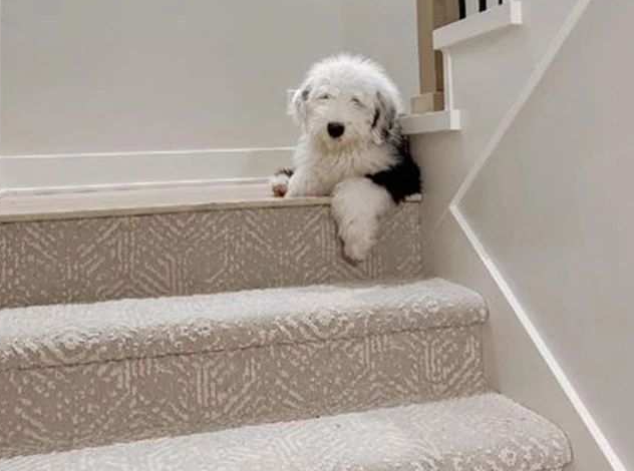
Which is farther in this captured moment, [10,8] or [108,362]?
[10,8]

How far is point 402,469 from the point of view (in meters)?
1.21

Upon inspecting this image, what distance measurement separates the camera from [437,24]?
1.92 metres

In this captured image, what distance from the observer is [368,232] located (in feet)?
5.93

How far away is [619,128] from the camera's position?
1181 millimetres

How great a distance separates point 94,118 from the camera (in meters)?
3.20

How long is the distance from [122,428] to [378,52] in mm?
2251

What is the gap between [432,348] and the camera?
156cm

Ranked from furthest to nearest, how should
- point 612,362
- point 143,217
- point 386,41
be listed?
point 386,41
point 143,217
point 612,362

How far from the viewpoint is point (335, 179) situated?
1.97 m

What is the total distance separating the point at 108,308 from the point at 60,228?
0.27 m

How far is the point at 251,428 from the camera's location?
54.8 inches

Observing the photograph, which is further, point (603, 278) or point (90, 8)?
point (90, 8)

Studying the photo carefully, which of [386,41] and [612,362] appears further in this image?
[386,41]

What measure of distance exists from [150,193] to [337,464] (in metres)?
1.69

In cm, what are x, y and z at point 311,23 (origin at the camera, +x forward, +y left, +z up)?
(348, 3, 106)

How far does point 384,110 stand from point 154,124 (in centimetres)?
163

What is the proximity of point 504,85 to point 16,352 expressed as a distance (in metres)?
1.15

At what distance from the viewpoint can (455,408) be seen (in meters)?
1.47

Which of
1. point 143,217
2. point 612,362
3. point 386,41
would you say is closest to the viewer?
point 612,362

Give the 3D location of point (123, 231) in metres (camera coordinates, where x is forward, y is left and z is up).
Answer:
(1.71, 0.48, 0.01)

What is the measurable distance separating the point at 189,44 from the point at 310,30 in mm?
608

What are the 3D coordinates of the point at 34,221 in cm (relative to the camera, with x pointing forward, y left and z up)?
(165, 68, 3)
